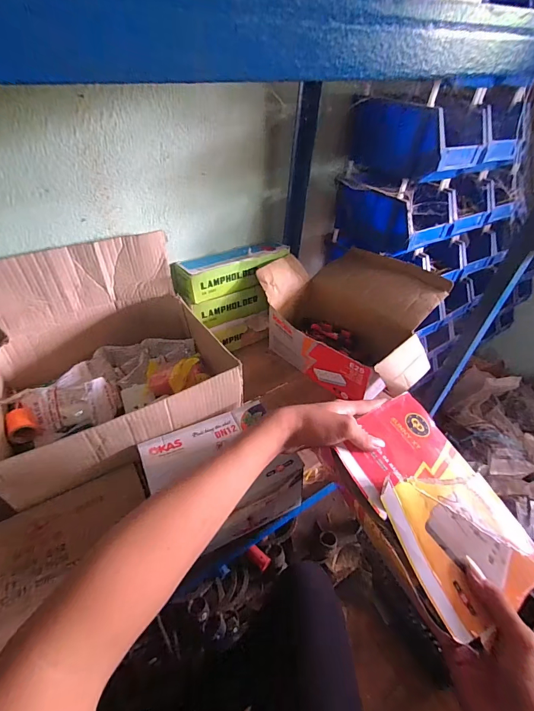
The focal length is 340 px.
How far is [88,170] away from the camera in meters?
0.542

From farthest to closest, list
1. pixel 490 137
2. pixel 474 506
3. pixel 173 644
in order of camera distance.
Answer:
pixel 173 644
pixel 490 137
pixel 474 506

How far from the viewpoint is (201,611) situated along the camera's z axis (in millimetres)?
821

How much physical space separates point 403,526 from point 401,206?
0.589 metres

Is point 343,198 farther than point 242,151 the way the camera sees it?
Yes

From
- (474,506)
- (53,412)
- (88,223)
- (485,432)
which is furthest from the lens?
(485,432)

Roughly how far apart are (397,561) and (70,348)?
0.659 metres

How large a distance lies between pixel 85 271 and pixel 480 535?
706 mm

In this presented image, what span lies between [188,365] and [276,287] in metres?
0.263

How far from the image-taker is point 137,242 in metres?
0.613

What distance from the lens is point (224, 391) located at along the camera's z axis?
1.752 ft

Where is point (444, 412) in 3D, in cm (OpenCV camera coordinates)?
(71.3, 22.7, 137.1)

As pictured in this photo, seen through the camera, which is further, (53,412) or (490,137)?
(490,137)

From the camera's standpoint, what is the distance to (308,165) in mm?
684

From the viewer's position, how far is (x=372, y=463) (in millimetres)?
420

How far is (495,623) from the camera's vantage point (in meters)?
0.339

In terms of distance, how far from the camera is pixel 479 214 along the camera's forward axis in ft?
2.654

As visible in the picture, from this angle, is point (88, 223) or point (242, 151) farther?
point (242, 151)

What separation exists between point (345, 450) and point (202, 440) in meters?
0.210

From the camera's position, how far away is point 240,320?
2.526 ft

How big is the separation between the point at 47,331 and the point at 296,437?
514 mm

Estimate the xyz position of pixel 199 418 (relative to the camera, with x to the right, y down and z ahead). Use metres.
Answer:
(-0.106, 0.098, 0.535)

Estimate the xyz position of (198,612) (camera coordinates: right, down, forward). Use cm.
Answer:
(-16.5, 61.8, 82.1)
